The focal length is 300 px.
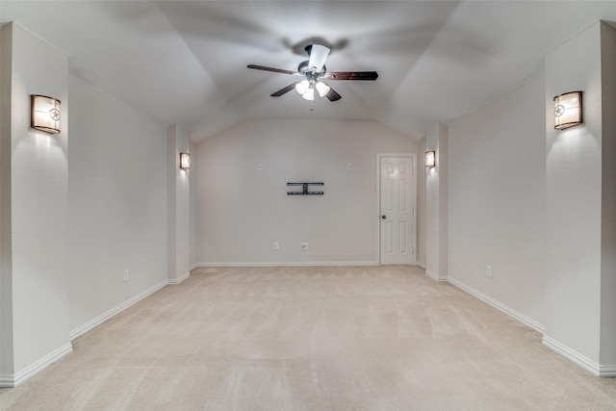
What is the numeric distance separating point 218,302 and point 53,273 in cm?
168

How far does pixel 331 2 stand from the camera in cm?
229

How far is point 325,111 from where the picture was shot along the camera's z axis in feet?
16.4

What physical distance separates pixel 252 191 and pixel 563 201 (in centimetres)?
441

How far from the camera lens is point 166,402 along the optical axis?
174 centimetres

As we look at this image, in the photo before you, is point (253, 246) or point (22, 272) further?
point (253, 246)

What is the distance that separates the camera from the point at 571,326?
2199mm

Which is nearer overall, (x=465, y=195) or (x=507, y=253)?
(x=507, y=253)

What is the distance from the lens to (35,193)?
2.08m

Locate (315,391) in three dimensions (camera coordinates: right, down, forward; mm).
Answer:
(45, 1160, 1843)

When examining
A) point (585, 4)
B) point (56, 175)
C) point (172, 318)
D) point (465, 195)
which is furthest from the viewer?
point (465, 195)

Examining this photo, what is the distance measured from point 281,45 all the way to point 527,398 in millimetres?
3332

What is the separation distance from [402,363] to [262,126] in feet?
14.9

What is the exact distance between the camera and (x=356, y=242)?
216 inches

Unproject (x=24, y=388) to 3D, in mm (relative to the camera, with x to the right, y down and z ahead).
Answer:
(-1801, 1162, 1875)

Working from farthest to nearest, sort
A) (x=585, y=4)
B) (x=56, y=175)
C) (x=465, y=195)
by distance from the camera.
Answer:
(x=465, y=195) > (x=56, y=175) > (x=585, y=4)

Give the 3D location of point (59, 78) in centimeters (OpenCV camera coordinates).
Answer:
(-193, -98, 229)

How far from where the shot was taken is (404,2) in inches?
90.0

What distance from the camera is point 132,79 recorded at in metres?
2.96

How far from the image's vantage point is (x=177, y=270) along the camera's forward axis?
174 inches

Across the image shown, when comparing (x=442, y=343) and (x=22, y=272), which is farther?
(x=442, y=343)

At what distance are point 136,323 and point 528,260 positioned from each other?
3865mm

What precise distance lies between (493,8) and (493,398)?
2654 mm
